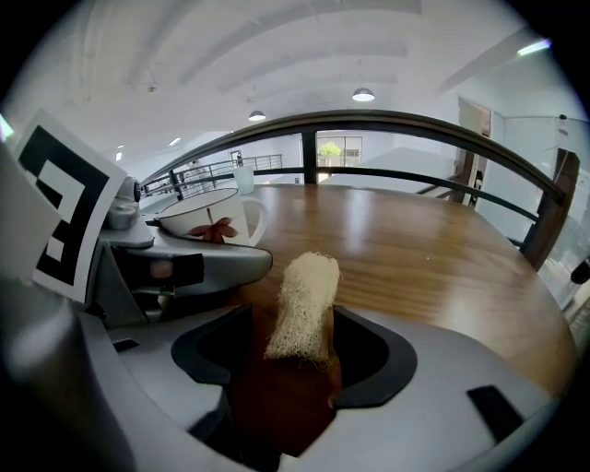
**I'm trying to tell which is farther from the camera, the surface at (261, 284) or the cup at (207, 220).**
the surface at (261, 284)

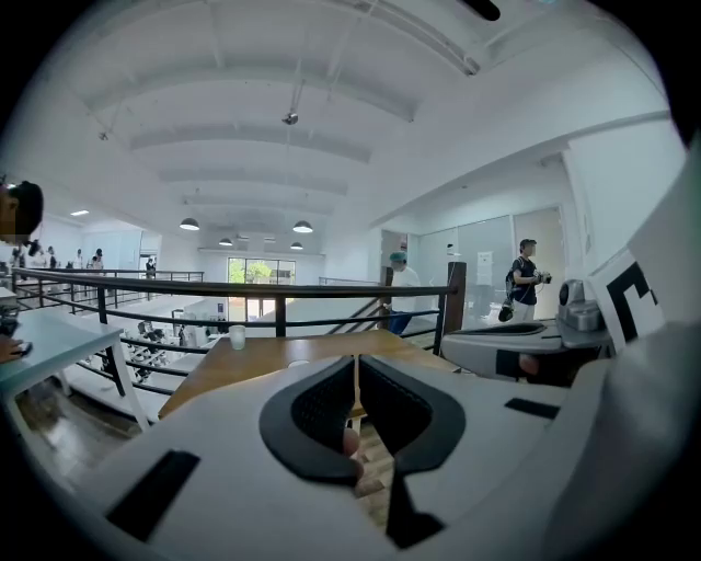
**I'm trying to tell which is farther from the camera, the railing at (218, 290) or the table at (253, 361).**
the railing

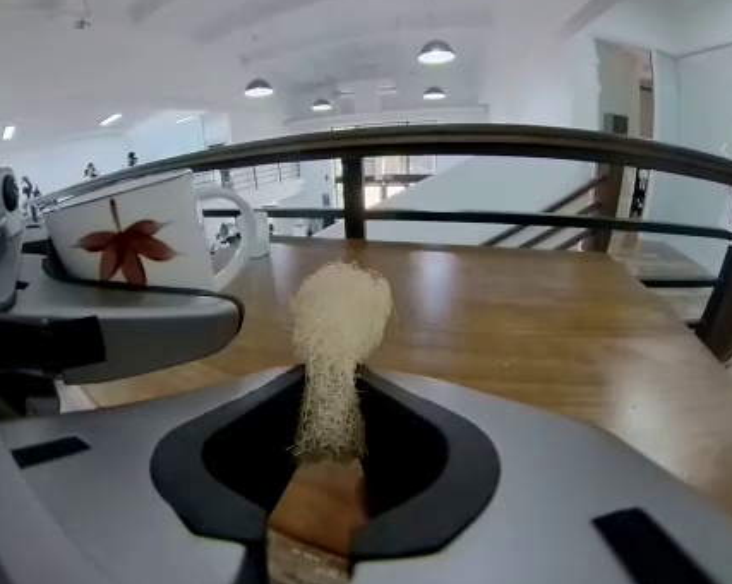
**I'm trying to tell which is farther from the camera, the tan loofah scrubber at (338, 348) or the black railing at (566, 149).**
the black railing

